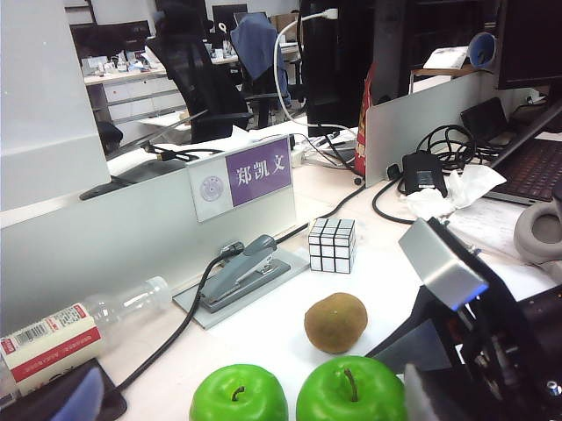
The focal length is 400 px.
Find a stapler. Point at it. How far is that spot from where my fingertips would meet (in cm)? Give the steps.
Where the fingertips would meet: at (249, 370), depth: about 9.5 cm
Stapler: at (248, 271), depth: about 53.1 cm
Ahead = object depth - fingertip depth = 53.1 - 9.5 = 43.6 cm
Right of the fingertips: about -4.4 cm
Down from the fingertips: about 4.2 cm
Total distance = sqrt(ahead^2 + right^2 + down^2) = sqrt(43.6^2 + (-4.4)^2 + 4.2^2) = 44.0 cm
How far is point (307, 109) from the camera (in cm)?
92.9
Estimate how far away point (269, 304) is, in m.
0.513
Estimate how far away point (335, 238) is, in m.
0.540
